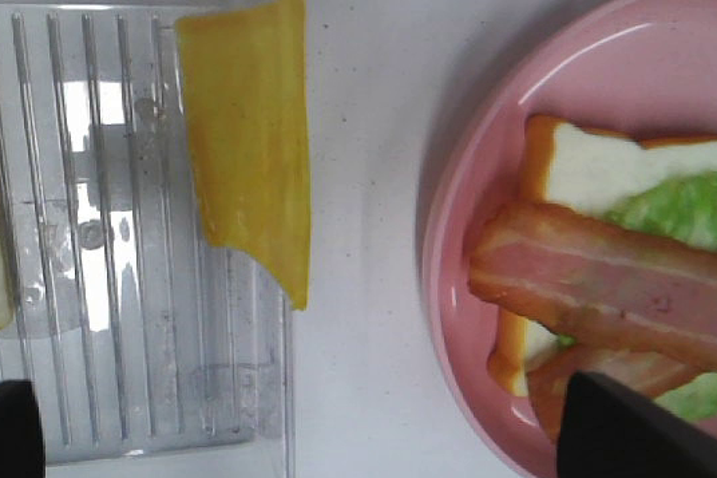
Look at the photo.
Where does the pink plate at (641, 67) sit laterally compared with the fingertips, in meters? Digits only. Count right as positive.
+0.133
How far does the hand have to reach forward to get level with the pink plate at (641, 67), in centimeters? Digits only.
16.1
